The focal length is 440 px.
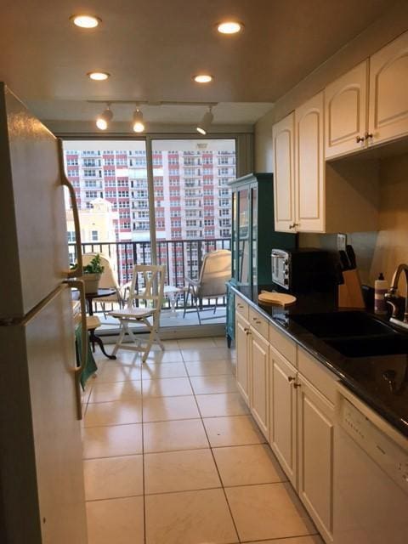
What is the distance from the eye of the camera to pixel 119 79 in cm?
278

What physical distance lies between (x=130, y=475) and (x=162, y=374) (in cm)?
161

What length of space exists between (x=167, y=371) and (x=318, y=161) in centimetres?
249

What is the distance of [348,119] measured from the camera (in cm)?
218

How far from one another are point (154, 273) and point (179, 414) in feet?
6.50

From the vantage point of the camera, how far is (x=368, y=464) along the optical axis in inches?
54.8

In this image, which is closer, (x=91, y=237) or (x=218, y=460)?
(x=218, y=460)

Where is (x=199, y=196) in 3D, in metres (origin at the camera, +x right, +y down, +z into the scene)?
(-0.06, -0.91, 5.32)

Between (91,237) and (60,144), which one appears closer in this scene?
(60,144)

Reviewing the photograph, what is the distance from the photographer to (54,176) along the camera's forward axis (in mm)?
1387

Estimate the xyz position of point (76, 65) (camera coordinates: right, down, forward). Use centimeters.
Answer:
(-73, -118, 252)

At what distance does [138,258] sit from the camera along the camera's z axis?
578cm

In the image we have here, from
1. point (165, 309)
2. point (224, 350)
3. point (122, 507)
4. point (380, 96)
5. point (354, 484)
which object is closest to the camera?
point (354, 484)

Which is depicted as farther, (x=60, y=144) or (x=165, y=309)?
(x=165, y=309)

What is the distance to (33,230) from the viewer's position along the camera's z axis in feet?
3.45

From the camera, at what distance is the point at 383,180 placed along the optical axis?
8.20 feet

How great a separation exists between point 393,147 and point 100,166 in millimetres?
3774

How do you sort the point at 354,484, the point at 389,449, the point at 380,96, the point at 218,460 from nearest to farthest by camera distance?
the point at 389,449
the point at 354,484
the point at 380,96
the point at 218,460

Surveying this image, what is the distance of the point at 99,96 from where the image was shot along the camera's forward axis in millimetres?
3170

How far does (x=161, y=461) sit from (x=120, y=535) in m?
0.63

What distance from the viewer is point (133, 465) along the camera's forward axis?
264cm

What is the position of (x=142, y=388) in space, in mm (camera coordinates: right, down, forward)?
(-533, 1011, 3812)

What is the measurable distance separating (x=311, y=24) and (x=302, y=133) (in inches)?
32.3
